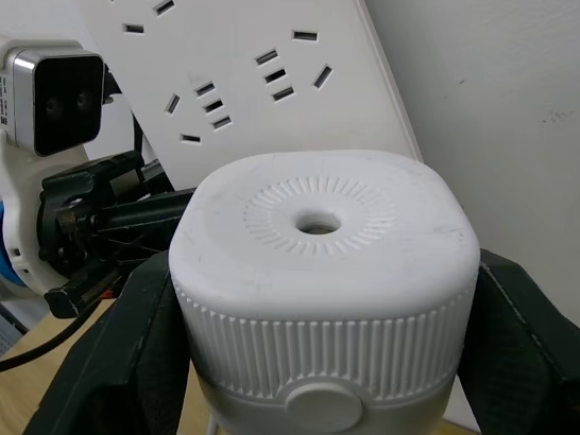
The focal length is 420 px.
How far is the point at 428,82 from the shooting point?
0.188 meters

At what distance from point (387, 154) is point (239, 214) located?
0.042 metres

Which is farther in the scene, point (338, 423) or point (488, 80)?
point (488, 80)

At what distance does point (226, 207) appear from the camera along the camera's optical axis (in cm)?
8.7

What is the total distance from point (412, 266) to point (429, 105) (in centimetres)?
14.7

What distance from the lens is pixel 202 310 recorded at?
0.068 m

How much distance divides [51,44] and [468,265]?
0.595 ft

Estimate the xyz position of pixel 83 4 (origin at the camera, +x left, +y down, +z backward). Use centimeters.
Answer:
(6.8, -7.0, -13.3)

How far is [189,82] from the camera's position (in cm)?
13.3

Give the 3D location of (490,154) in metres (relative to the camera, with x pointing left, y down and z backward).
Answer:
(-0.094, -0.030, -0.196)

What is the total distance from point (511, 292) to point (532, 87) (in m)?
0.134

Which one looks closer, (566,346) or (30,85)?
(566,346)

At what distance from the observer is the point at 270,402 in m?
0.073

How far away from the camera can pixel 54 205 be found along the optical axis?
0.570 feet

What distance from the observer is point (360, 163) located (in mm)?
99

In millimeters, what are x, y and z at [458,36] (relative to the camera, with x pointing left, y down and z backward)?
(-69, -74, -170)

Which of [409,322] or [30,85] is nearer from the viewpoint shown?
[409,322]

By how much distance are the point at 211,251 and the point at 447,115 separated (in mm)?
158

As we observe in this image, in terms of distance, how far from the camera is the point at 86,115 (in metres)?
0.185

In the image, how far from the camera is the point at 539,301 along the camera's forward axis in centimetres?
6.9

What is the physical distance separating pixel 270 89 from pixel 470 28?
0.314ft
